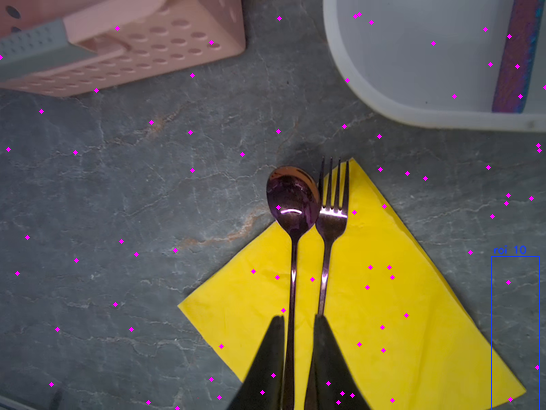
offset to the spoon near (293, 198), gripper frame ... 1 millimeter to the left, 16 millimeters up, 79 millimeters forward
